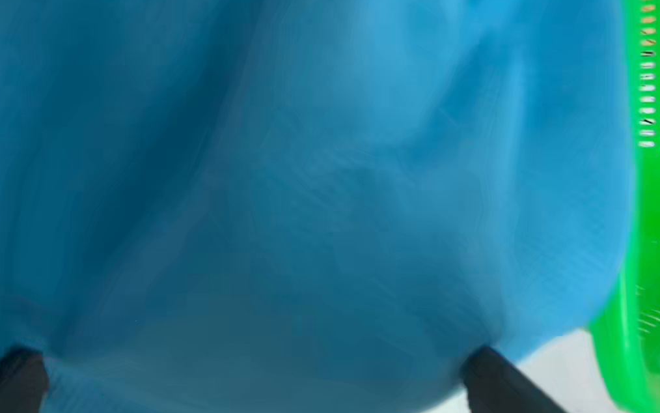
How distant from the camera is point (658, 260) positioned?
0.937 ft

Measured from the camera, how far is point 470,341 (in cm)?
10.4

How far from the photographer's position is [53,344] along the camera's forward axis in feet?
0.283

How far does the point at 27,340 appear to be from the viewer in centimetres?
8.5
